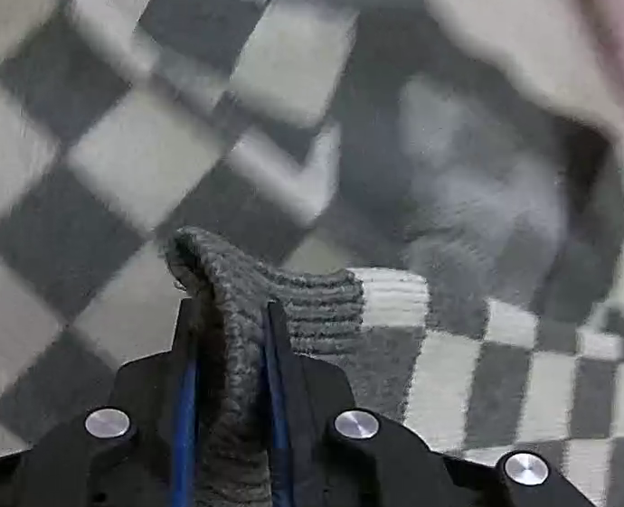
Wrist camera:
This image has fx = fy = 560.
Estimate the camera's range to pixel x=10, y=117.
1: 6 cm
2: 18 cm
3: 10 cm
4: 3 cm
2
Depth estimate for pixel x=581, y=320, please.
1: 65 cm
2: 31 cm
3: 7 cm
4: 15 cm
2
From pixel x=581, y=320, how far is pixel x=228, y=219?
1: 6 cm
2: 3 cm
3: 11 cm
4: 23 cm
4
distance camera pixel x=76, y=383
1: 10 cm
2: 36 cm
3: 18 cm
3
What depth would a depth sensor at the camera report for pixel x=301, y=176?
1: 7 cm
2: 13 cm
3: 4 cm
4: 24 cm
4
